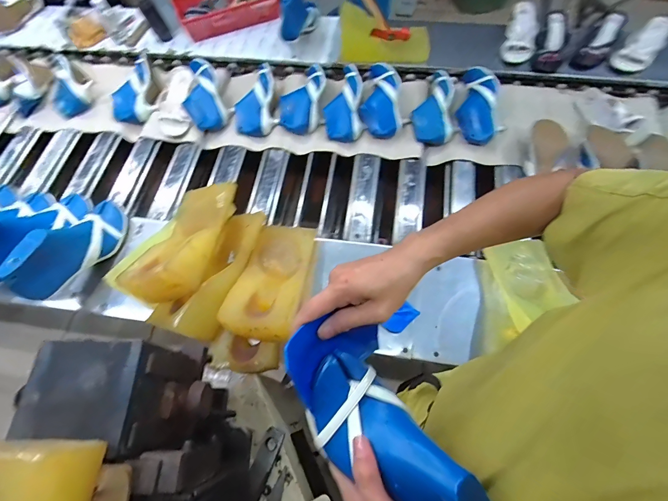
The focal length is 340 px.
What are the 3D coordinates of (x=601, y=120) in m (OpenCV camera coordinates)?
(0.682, -0.330, 0.854)

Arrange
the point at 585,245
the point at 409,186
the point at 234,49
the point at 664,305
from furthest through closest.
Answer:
the point at 234,49 > the point at 409,186 > the point at 585,245 > the point at 664,305

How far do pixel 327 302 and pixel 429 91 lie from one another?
80.8 centimetres

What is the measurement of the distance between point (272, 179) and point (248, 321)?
44.1 centimetres

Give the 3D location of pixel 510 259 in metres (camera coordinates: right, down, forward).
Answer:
(0.389, 0.020, 0.739)

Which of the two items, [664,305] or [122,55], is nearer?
[664,305]

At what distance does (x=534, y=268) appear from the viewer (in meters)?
0.707

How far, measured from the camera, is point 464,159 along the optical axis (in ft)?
2.967

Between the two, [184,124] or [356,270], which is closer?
[356,270]

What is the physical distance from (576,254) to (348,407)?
28.6cm

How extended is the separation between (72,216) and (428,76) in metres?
1.002

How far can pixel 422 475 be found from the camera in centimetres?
29.5

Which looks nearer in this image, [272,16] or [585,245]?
[585,245]

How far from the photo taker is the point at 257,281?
67.8cm

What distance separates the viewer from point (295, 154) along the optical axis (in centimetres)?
96.4

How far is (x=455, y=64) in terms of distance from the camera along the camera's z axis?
106.6 centimetres

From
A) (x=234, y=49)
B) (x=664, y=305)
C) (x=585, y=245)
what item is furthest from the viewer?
(x=234, y=49)

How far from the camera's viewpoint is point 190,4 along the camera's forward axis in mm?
1062

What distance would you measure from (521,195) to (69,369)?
550mm

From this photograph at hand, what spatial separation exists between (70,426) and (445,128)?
93.9 centimetres

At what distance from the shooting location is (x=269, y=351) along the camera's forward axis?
2.095 ft

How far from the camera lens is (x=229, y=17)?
3.540ft

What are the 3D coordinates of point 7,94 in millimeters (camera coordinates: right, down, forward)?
(-945, -453, 972)
